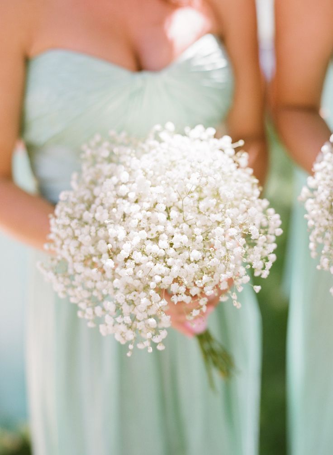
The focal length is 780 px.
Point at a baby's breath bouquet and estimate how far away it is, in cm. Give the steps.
Location: (160, 233)
Edge pixels: (64, 296), (251, 171)
Span in pixels = √((251 - 64)² + (296 - 171)²) = 225 px
True span ≈ 24.7 cm
Depth = focal length × true span / span in pixels = 780 × 24.7 / 225 = 85.6 cm
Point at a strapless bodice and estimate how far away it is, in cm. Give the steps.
Location: (114, 103)
Edge pixels: (21, 131), (231, 73)
Span in pixels = √((231 - 21)² + (131 - 73)²) = 218 px
True span ≈ 30.1 cm
Depth = focal length × true span / span in pixels = 780 × 30.1 / 218 = 107.7 cm
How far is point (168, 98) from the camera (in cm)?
108.0
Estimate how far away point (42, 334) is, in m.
1.182
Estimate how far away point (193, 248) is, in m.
0.824
